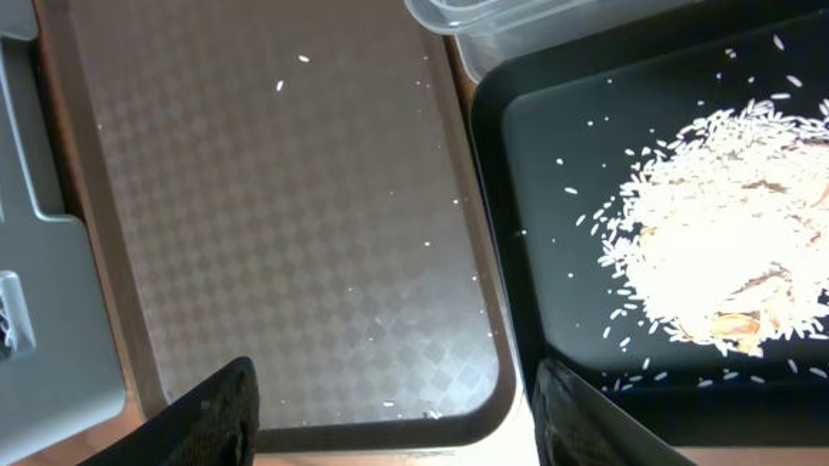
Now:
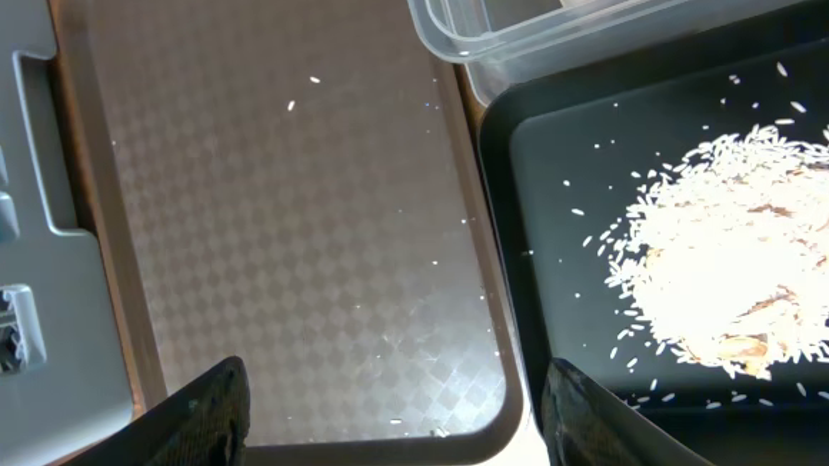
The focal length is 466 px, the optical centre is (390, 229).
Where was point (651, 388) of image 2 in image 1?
[643, 367]
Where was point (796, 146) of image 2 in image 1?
[792, 121]
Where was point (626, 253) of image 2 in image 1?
[620, 232]
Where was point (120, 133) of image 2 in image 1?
[106, 116]
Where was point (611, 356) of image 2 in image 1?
[603, 336]
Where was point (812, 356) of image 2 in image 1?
[804, 333]
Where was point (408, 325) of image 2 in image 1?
[400, 307]
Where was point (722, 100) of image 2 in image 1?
[718, 75]
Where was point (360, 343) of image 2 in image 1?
[353, 326]
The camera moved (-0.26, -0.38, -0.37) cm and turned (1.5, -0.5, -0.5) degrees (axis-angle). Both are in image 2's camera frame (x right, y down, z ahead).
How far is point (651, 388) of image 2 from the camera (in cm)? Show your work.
Same point in image 1: (643, 367)
Lens distortion: small
Without the rotation = (643, 367) rotated by (-1.5, 0.5, 0.5) degrees = (649, 383)
Parallax in y = 383 − 388 = -5 px, too small to triangulate
Depth ≈ 23.9 cm
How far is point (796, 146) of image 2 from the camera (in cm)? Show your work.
Same point in image 1: (792, 121)
Lens distortion: small
Without the rotation = (792, 121) rotated by (-1.5, 0.5, 0.5) degrees = (798, 137)
Parallax in y = 137 − 146 = -9 px, too small to triangulate
Depth ≈ 21.0 cm
